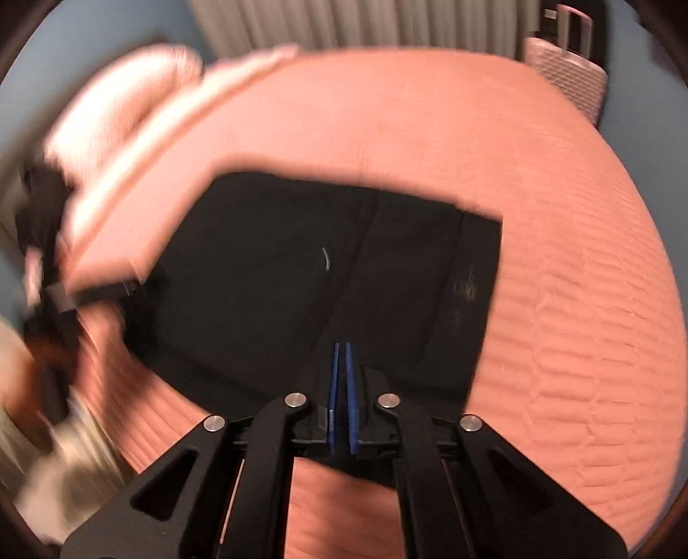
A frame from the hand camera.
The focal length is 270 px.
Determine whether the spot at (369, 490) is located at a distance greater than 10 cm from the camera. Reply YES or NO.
YES

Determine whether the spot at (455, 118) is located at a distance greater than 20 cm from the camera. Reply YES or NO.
YES

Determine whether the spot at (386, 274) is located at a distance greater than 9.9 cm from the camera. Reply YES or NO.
YES

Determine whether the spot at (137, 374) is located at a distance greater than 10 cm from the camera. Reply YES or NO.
YES

